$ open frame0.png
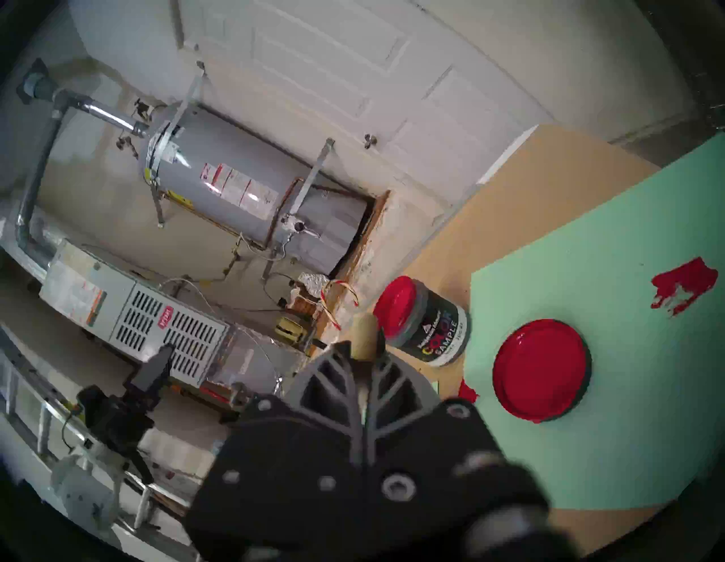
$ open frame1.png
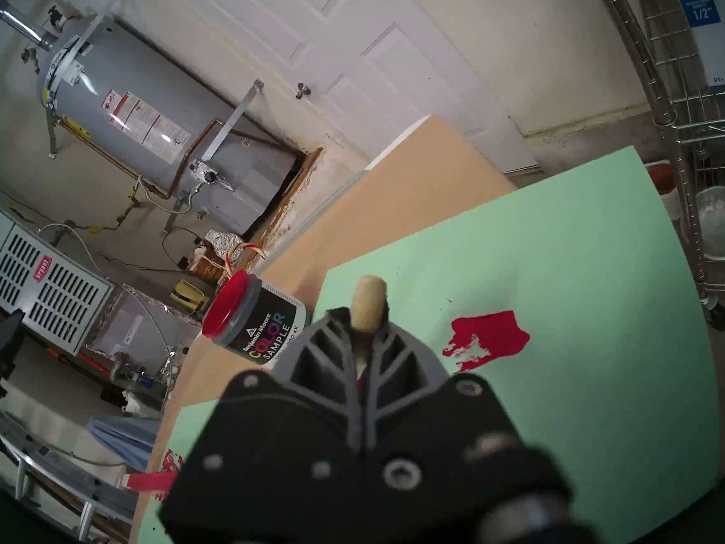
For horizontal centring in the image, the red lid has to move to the right.
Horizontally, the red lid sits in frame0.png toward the right.
